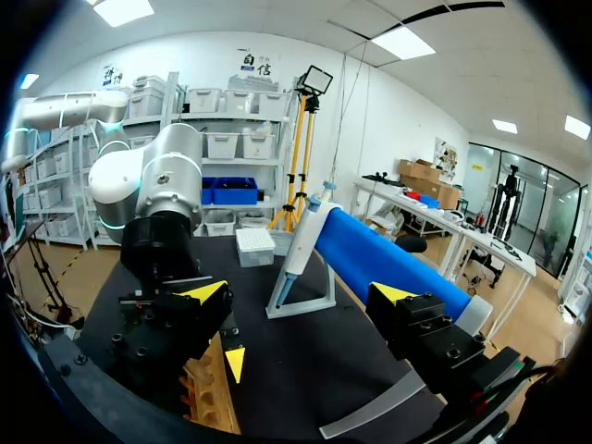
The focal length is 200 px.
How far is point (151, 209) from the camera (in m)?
0.177
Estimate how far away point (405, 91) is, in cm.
253.3
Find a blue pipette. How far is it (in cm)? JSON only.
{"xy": [313, 225], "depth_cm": 26.7}
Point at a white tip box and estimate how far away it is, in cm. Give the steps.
Location: (254, 248)
Opposite edges: (237, 248), (275, 245)
Apparent size = √((275 - 237)² + (248 - 245)²) = 38 px
Actual size ≈ 11.1 cm
Depth = focal length × actual size / apparent size = 200 × 11.1 / 38 = 58.4 cm
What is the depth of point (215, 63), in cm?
159.0
